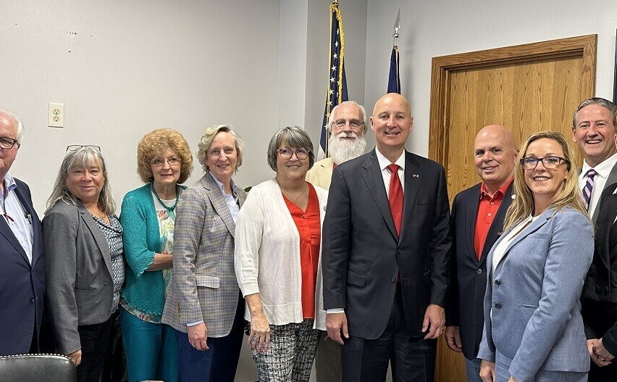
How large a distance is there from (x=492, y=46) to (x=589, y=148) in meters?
1.42

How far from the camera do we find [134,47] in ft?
13.3

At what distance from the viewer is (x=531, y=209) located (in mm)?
2420

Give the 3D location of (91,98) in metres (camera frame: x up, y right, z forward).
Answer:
(0.54, -1.26, 3.89)

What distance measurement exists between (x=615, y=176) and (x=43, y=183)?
9.61ft

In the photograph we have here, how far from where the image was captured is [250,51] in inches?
179

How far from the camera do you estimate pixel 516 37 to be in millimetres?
3937

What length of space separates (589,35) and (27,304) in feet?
9.97

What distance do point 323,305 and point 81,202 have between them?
1182mm

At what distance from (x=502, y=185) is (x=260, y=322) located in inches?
46.3

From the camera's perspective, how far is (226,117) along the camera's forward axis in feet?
14.6

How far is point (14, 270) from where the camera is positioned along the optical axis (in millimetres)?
2583

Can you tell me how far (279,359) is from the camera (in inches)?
112

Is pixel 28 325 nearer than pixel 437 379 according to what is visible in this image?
Yes

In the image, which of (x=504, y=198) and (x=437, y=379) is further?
(x=437, y=379)

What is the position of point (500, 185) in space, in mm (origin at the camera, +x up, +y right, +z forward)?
(22, 817, 2815)

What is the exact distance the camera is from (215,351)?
9.91 feet

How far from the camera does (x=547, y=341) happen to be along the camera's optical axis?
2.16m

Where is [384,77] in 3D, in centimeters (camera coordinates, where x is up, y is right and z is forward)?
(81, 55, 474)

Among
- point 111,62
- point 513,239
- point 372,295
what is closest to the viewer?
point 513,239

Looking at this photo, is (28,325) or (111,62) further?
(111,62)

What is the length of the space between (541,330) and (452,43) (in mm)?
2558

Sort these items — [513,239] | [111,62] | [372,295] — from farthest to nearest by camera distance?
[111,62] > [372,295] > [513,239]
